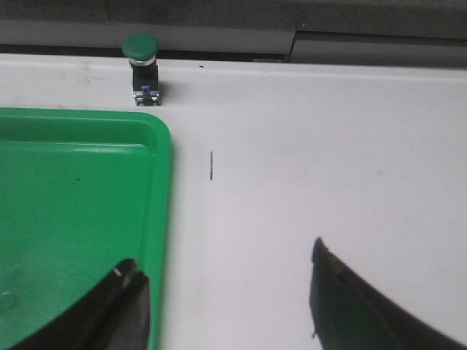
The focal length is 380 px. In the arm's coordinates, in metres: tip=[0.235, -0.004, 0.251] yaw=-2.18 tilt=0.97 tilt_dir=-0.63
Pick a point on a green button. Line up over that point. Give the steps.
Green button: pixel (141, 67)
Where the gripper would land: below the image
Offset right in the image ≈ -0.082 m
Offset up in the image ≈ 0.295 m
Image right, in the arm's axes = (cos(yaw), sin(yaw)) = (cos(-2.18), sin(-2.18)) = (-0.572, -0.820)
Image up, in the arm's axes = (-sin(yaw), cos(yaw)) = (0.820, -0.572)
Move = offset right * image right + offset up * image up = -0.082 * (-0.572, -0.820) + 0.295 * (0.820, -0.572) = (0.289, -0.101) m
Target = tip + move = (0.235, -0.004) + (0.289, -0.101) = (0.524, -0.105) m
Distance to move = sqrt(0.289^2 + (-0.101)^2) = 0.306 m
Lined up already (within 0.02 m)? 0.306 >= 0.02, so no
